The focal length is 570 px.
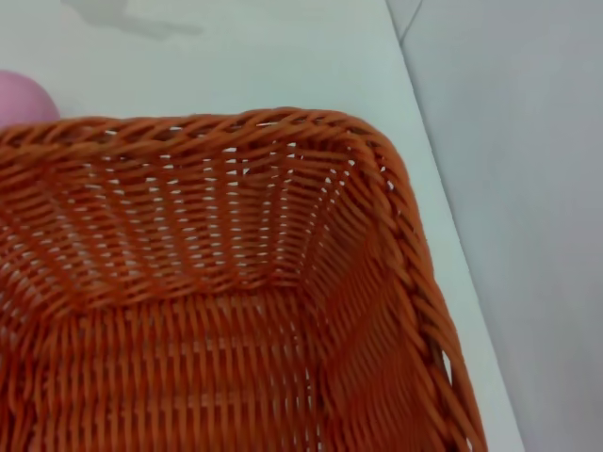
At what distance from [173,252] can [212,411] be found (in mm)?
93

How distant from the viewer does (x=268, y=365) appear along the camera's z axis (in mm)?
347

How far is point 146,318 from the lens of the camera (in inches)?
13.77

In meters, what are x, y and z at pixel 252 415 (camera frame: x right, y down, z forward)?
(-0.031, 0.108, 0.327)

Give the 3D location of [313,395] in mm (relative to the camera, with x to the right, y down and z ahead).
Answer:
(3, 100, 340)

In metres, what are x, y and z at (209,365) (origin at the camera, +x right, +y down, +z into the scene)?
(-0.058, 0.082, 0.340)

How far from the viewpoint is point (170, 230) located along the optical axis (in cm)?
31.1

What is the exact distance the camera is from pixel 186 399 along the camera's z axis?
326 millimetres

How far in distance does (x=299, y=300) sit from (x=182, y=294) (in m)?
0.074

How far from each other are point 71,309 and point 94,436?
0.076 metres

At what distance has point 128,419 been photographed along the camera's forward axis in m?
0.314

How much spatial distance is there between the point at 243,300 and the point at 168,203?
10.1 centimetres

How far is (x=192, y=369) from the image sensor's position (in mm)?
337

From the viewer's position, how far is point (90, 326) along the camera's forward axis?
0.343 m

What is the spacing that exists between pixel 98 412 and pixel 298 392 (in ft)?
0.368

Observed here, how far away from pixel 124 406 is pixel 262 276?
0.360 feet

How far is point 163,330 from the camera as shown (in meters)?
0.347

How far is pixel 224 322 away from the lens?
1.171 feet
